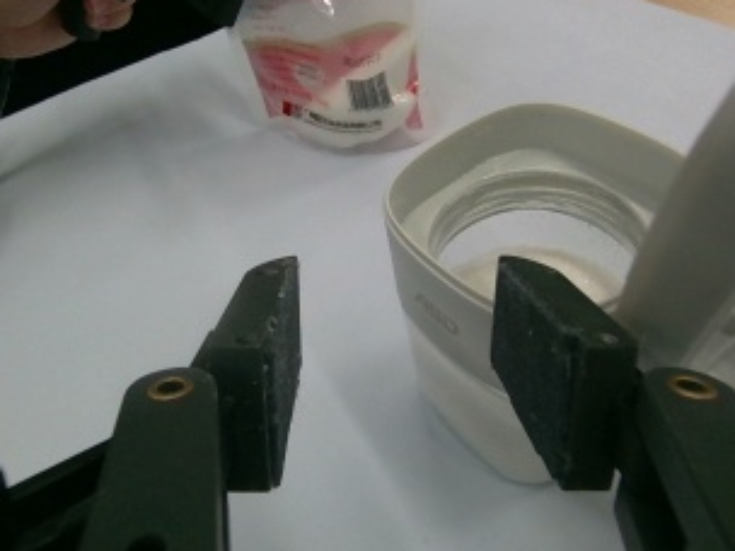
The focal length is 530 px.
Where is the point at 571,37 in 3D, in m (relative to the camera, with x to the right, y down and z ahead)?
(0.148, -0.173, 0.381)

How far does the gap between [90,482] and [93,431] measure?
7.87 inches

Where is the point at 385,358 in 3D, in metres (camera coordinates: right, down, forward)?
(0.008, 0.037, 0.234)

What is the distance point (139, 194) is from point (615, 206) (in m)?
0.299

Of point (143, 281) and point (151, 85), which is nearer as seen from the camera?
point (143, 281)

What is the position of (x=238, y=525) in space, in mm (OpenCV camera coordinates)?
(-49, 94, 197)

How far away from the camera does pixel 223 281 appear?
0.284 m

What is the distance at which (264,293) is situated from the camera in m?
0.090

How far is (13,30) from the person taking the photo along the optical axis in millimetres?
322

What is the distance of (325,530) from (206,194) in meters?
0.224

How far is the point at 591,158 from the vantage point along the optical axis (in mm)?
160

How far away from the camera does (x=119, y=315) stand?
281 mm

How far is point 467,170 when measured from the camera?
16.9cm

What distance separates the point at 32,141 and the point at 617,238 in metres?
0.447

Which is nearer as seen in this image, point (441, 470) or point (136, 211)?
point (441, 470)

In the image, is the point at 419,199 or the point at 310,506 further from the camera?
the point at 310,506

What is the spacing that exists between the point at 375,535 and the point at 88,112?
417 mm

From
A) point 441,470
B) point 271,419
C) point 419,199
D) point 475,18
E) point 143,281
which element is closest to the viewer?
point 271,419

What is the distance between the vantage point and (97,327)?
278 mm

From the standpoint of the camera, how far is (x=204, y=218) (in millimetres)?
321

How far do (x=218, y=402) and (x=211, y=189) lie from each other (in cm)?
29.3

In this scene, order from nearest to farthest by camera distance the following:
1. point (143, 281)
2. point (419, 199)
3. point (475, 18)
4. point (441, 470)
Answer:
point (419, 199) < point (441, 470) < point (143, 281) < point (475, 18)

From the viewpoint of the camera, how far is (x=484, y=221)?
0.274 m
